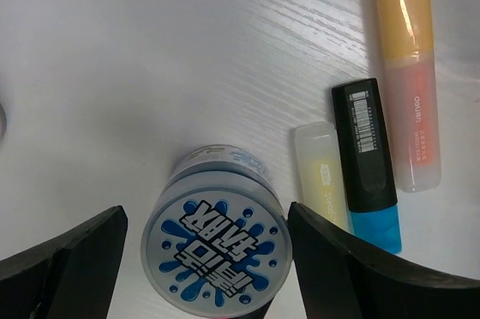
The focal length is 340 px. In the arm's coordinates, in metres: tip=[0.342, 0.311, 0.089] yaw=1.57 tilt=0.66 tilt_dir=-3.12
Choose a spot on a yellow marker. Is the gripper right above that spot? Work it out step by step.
Yellow marker: pixel (316, 144)
Spot straight below the gripper: (206, 211)
Error right in the picture ≈ 0.059 m
Error up in the picture ≈ 0.023 m
Picture right, in the arm's axes = (cos(yaw), sin(yaw)) = (cos(1.57), sin(1.57)) = (0.001, 1.000)
Picture up, in the arm's axes = (-sin(yaw), cos(yaw)) = (-1.000, 0.001)
Move = error right · picture right + error up · picture up = 0.059 · (0.001, 1.000) + 0.023 · (-1.000, 0.001) = (-0.023, 0.059) m
Target = tip + move = (0.342, 0.311) + (-0.023, 0.059) = (0.319, 0.370) m
Length of the move = √((-0.023)² + 0.059²) = 0.063 m
Lined up (within 0.02 m)? 0.063 ≥ 0.02, so no
